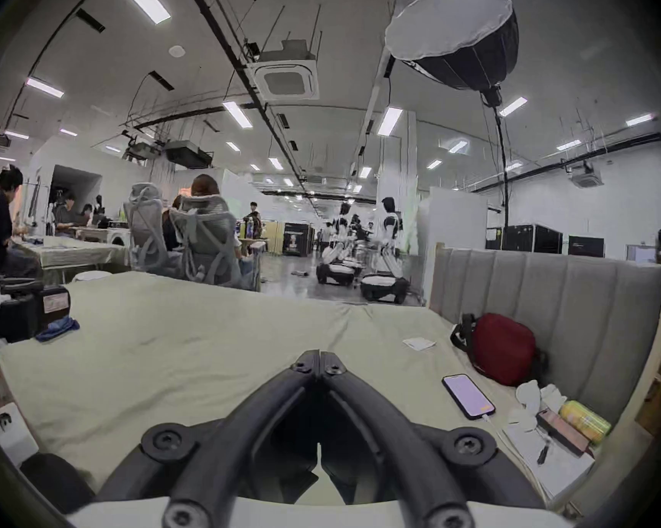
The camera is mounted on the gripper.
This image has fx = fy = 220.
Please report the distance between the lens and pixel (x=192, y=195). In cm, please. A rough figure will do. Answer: about 117 cm
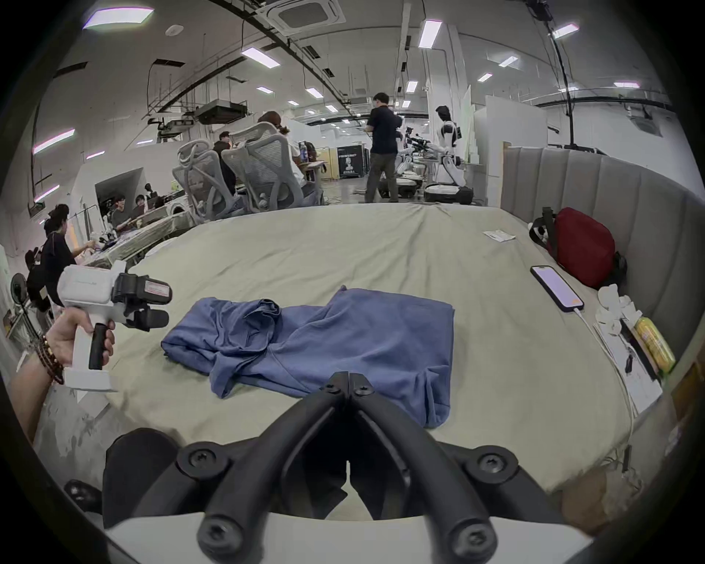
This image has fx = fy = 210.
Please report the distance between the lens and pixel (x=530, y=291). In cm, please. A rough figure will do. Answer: about 33 cm
